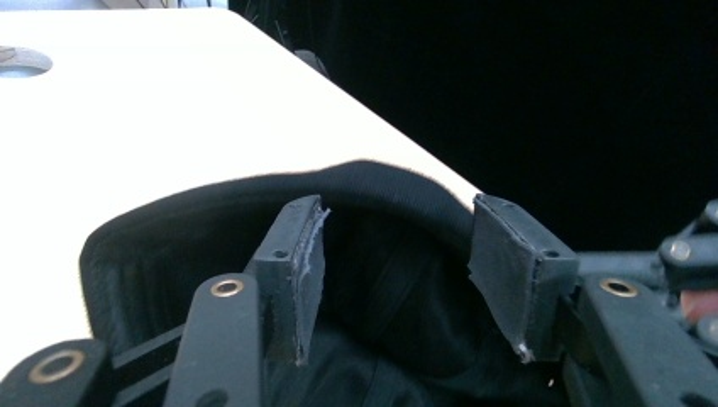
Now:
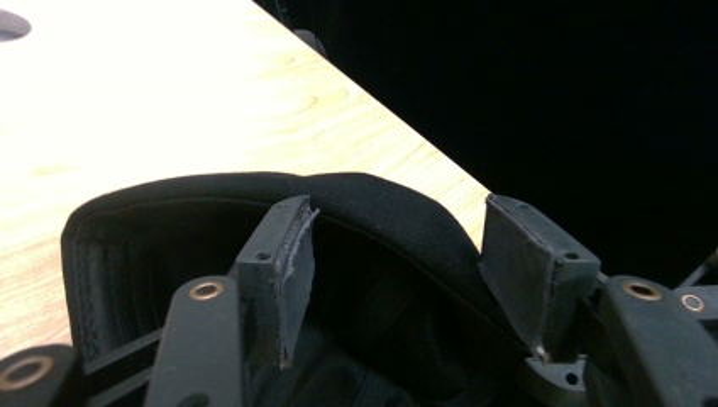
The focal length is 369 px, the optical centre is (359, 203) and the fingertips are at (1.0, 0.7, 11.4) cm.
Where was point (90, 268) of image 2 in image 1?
[109, 290]
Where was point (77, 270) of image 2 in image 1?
[96, 292]
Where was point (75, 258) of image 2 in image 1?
[94, 281]
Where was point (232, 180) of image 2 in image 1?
[244, 184]
